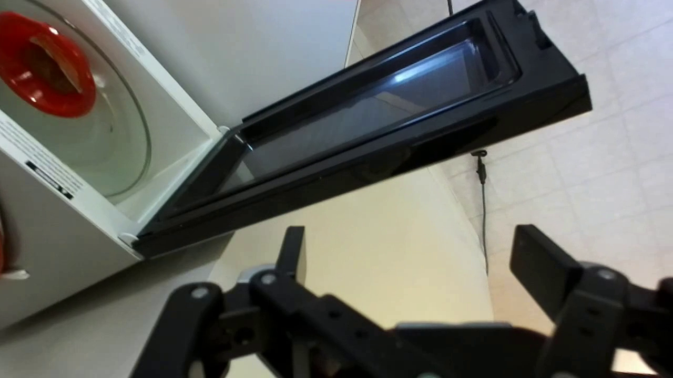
Input: I'd like the distance from the camera to the spot at (382, 237).
Output: About 825 mm.
Input: distance camera the spot at (148, 352)
Output: About 86 mm.
Input: Relative to the camera, is the spot at (588, 277) farther off than the spot at (581, 212)? Yes or no?
Output: No.
Input: Range to the spot at (386, 199)?
Output: About 923 mm.
Input: Estimate depth: the spot at (80, 55).
Output: About 551 mm.
Input: Guess how far the spot at (427, 53) is from the lens.
Output: About 497 mm.
Input: Determine the distance from the spot at (80, 55) to the spot at (386, 199).
Output: About 646 mm.
